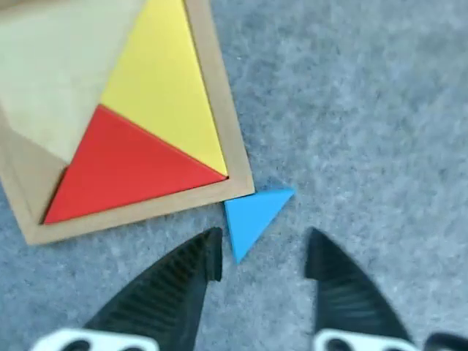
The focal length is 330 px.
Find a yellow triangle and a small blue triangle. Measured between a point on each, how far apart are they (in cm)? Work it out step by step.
Yellow triangle: at (155, 88), depth ≈ 14.8 cm
Small blue triangle: at (251, 213), depth ≈ 15.8 cm
Difference across the image ≈ 7.2 cm
Depth difference = 15.8 - 14.8 = 1.0 cm
Total distance = sqrt(difference across the image^2 + depth difference^2) = sqrt(7.2^2 + 1.0^2) = 7.3 cm
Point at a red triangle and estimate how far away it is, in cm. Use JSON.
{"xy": [122, 164], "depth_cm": 15.4}
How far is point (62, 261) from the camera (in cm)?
17.7
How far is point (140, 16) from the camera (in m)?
0.142
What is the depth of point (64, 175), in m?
0.158
